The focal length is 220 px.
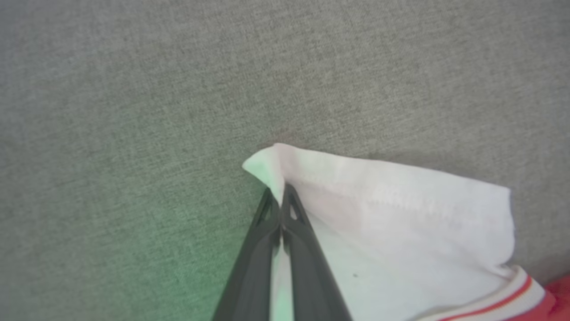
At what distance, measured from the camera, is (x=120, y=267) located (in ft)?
0.327

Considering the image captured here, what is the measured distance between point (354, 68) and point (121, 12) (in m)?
0.105

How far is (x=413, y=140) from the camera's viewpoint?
0.104 meters

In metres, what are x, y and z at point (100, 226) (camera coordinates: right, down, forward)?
(-0.084, 0.033, 0.097)

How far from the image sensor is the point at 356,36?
0.097 m

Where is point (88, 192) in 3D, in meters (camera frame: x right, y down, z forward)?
(-0.088, 0.017, 0.095)

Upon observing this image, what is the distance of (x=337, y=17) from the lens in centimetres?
9.6

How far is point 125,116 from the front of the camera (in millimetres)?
93

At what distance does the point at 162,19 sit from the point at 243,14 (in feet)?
0.114

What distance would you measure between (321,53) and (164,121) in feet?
0.247

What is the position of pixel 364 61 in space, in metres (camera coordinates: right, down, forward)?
(0.037, -0.042, 0.099)

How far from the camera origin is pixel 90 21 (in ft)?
0.292

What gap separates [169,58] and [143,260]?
0.305 feet

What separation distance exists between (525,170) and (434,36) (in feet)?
0.289

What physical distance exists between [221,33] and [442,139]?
0.115 metres

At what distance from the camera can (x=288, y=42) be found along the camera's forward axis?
0.312ft

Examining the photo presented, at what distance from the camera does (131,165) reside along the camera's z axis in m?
0.096

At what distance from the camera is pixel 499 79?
0.104 meters
